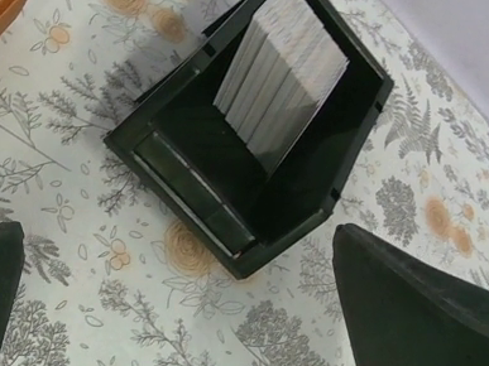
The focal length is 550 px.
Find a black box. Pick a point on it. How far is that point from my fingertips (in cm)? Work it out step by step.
Where the fingertips would meet: at (179, 235), depth ≈ 14.9 cm
Black box: at (201, 181), depth ≈ 31.4 cm
Ahead = object depth − fingertip depth = 31.4 − 14.9 = 16.5 cm
Right of the fingertips ≈ 1.0 cm
Down from the fingertips ≈ -1.1 cm
Straight-line distance = √(ahead² + right² + down²) = √(16.5² + 1.0² + (-1.1)²) = 16.6 cm
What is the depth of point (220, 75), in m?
0.375
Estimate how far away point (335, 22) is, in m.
0.374
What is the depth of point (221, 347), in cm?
34.1
